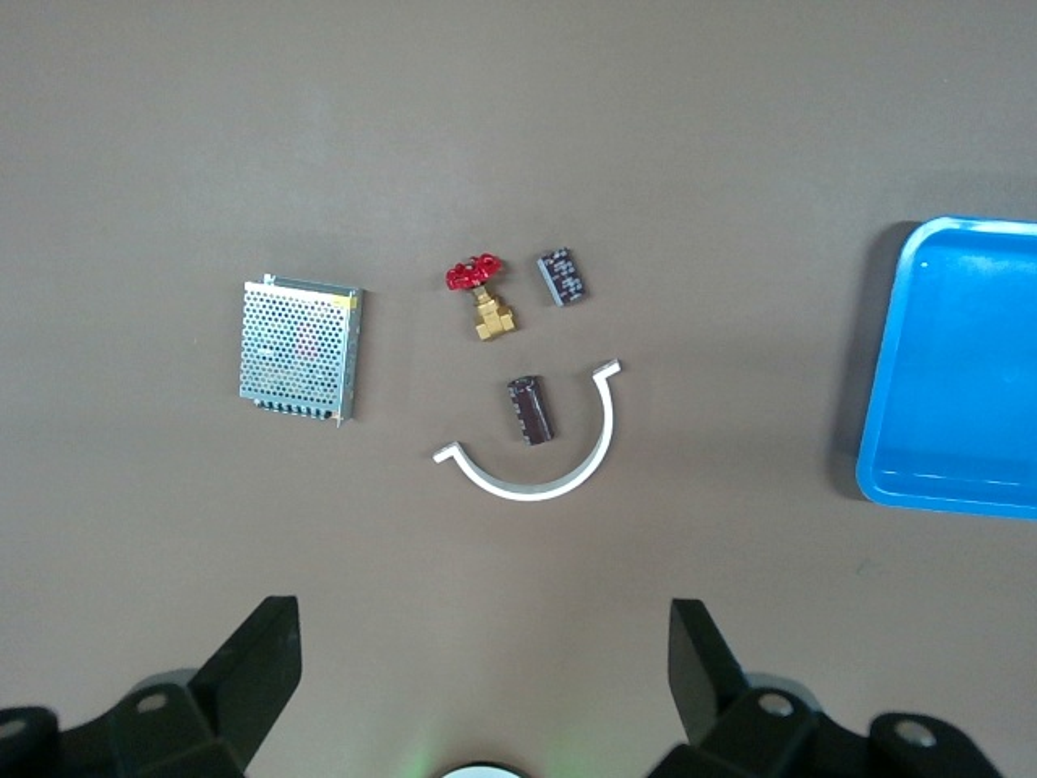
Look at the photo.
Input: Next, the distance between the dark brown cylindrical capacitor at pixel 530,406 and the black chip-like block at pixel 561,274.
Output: 12.5 cm
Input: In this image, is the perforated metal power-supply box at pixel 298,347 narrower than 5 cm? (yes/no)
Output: No.
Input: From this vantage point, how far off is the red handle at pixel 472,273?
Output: Roughly 55.6 cm.
